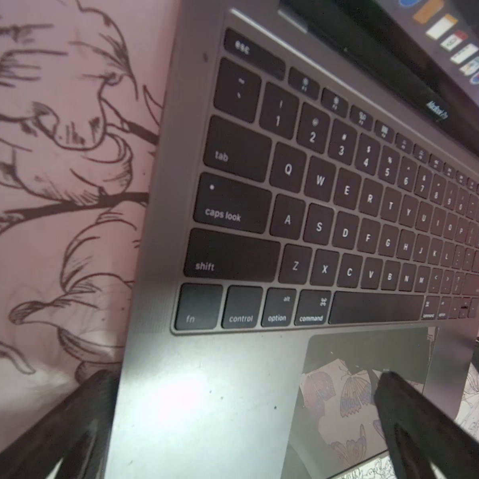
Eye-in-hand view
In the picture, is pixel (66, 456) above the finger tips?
No.

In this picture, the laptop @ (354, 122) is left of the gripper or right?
Right.

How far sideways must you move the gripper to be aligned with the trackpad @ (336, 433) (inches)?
Right 2.0 inches.

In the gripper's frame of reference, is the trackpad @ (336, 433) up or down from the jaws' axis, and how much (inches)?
Down 3.1 inches.

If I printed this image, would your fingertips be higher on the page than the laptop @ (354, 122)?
No.

